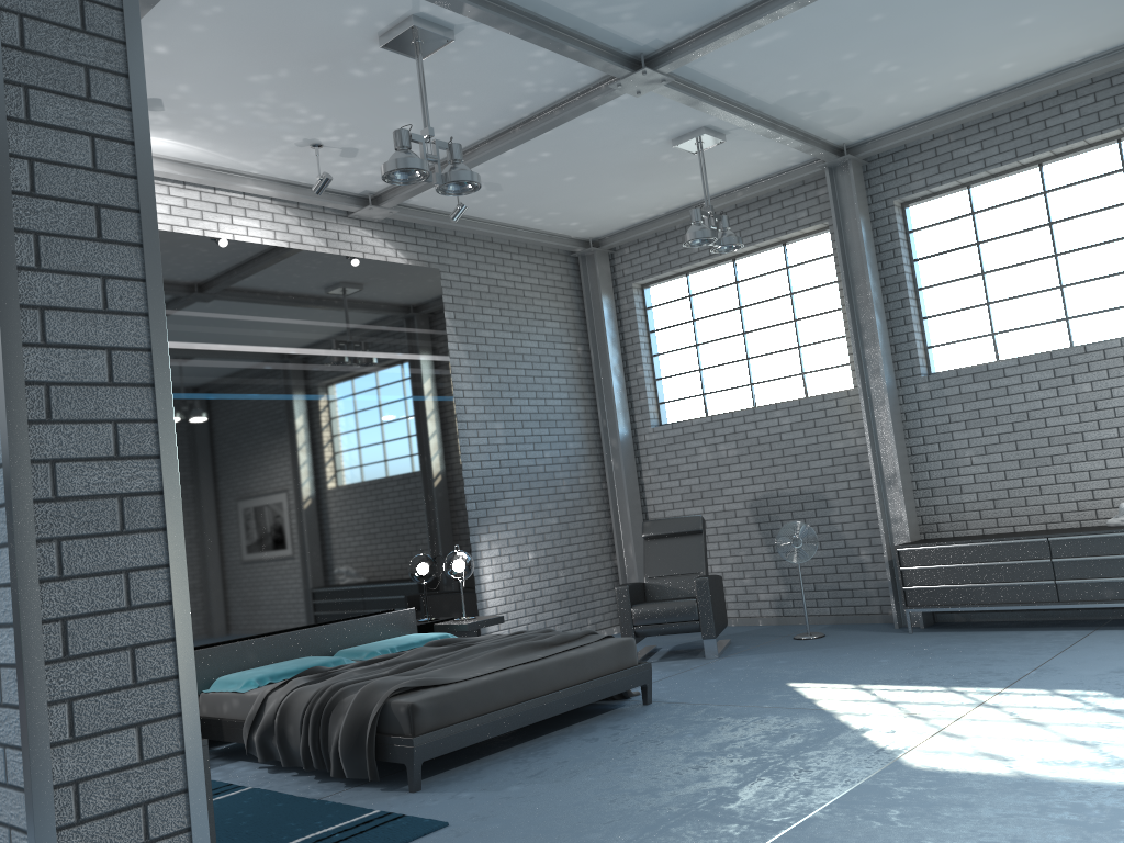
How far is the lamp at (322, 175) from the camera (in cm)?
682.9
